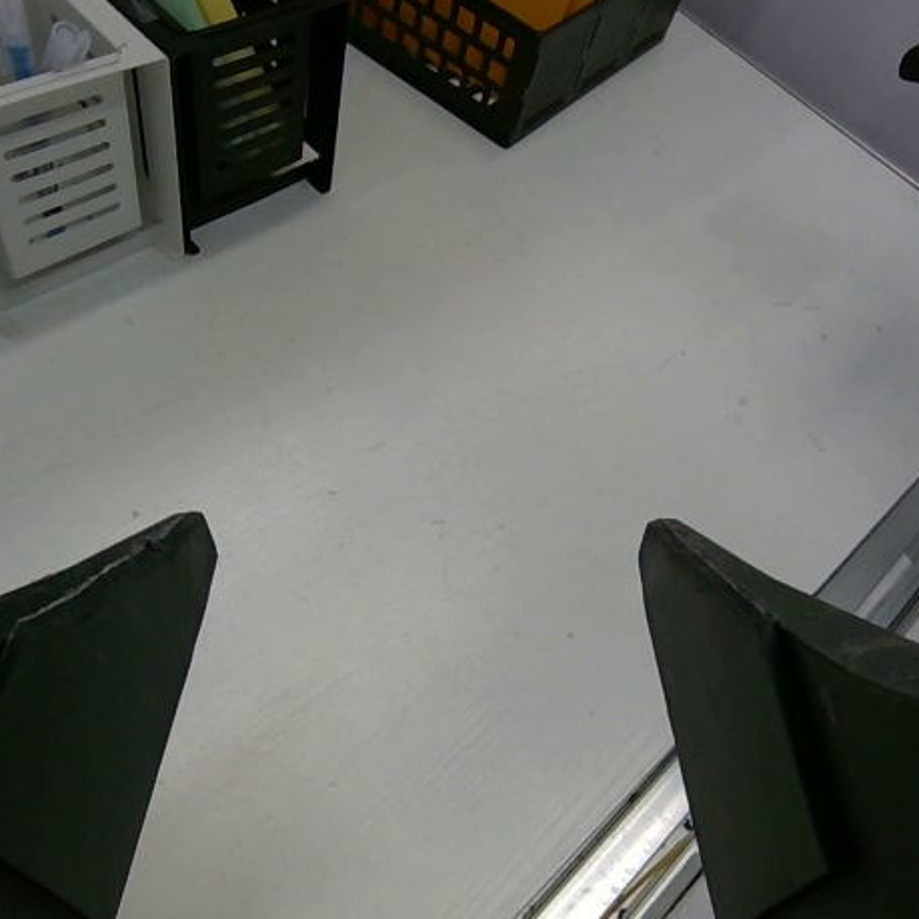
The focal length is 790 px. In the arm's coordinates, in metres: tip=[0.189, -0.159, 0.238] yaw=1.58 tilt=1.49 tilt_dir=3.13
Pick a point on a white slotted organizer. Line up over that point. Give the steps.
White slotted organizer: at (41, 177)
Going straight down, the gripper lands at: (325, 779)
Offset right in the image ≈ -0.164 m
Offset up in the image ≈ 0.239 m
Image right, in the arm's axes = (cos(yaw), sin(yaw)) = (cos(1.58), sin(1.58)) = (-0.009, 1.000)
Image up, in the arm's axes = (-sin(yaw), cos(yaw)) = (-1.000, -0.009)
Move = offset right × image right + offset up × image up = -0.164 × (-0.009, 1.000) + 0.239 × (-1.000, -0.009) = (-0.238, -0.166) m
New position = tip + move = (0.189, -0.159) + (-0.238, -0.166) = (-0.049, -0.325) m
Distance to move = √((-0.238)² + (-0.166)²) = 0.290 m
Lined up before moving (within 0.02 m)? 0.290 ≥ 0.02, so no
